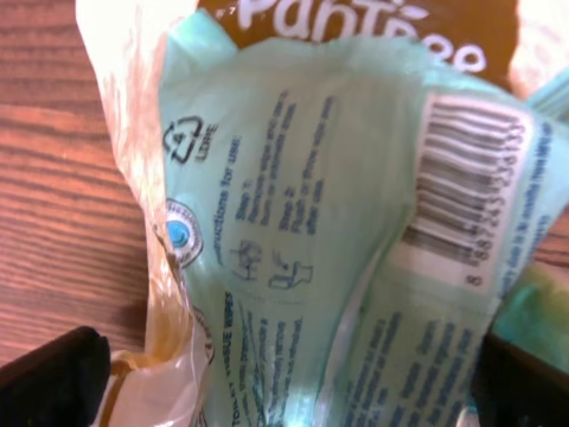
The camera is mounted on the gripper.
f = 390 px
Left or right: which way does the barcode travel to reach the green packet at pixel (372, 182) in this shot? left
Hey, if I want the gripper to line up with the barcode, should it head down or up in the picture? up
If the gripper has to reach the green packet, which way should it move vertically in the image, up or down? up
